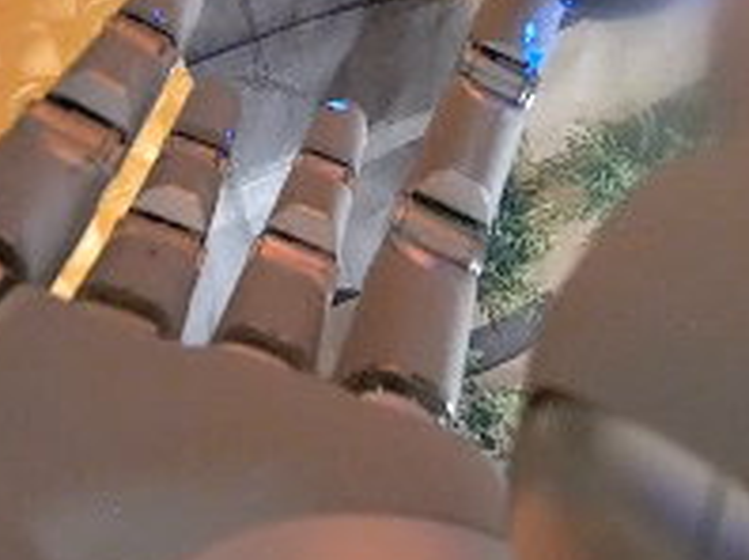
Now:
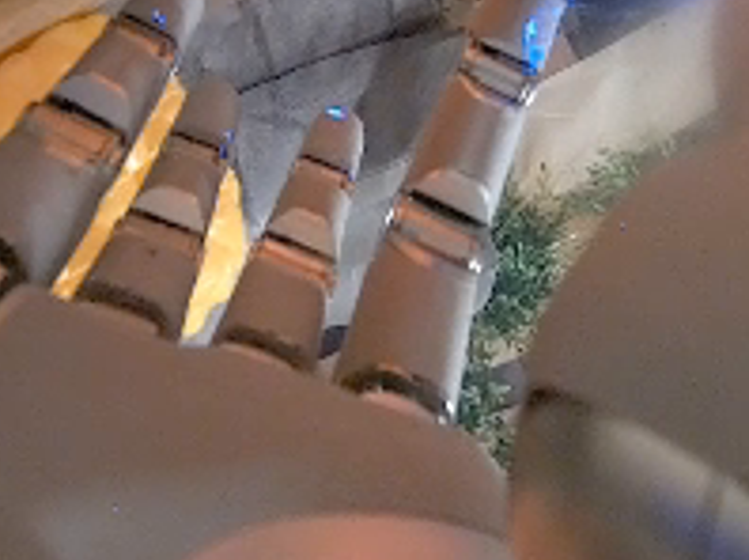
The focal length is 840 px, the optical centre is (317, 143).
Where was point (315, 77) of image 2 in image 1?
[298, 39]
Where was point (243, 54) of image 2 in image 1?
[226, 14]
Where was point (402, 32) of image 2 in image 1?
out of view
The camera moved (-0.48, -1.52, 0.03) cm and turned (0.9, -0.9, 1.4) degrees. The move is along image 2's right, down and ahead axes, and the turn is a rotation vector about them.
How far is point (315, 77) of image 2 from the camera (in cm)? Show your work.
In image 1: (298, 39)
Lens distortion: small, but non-square pixels can throw off triangulation
Estimated depth ≈ 61.7 cm
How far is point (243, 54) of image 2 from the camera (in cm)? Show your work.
In image 1: (226, 14)
Lens distortion: small, but non-square pixels can throw off triangulation
Estimated depth ≈ 61.0 cm
